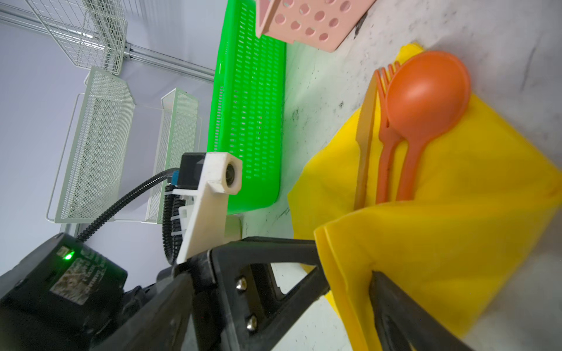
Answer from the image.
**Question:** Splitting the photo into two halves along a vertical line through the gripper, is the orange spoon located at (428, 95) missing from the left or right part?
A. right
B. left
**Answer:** B

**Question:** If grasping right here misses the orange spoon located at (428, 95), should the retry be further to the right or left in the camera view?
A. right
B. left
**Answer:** A

